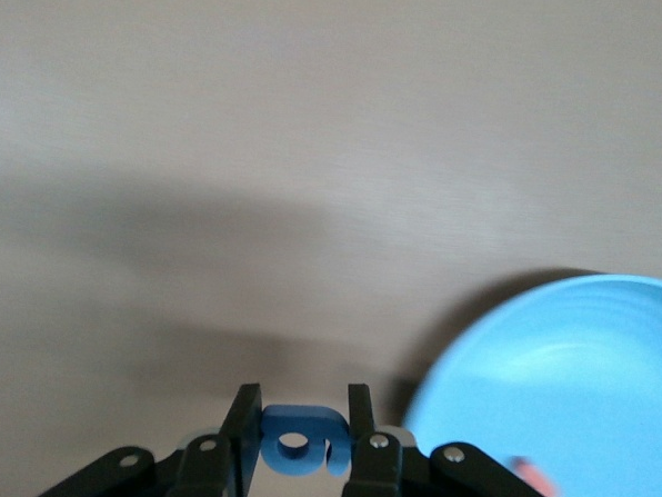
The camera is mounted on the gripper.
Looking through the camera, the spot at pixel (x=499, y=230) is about 217mm away.
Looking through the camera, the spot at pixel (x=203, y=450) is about 114mm away.
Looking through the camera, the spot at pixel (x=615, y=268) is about 222mm away.
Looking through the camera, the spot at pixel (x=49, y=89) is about 201mm away.
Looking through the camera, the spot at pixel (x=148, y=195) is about 207mm away.
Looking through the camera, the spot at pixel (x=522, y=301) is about 194mm away.
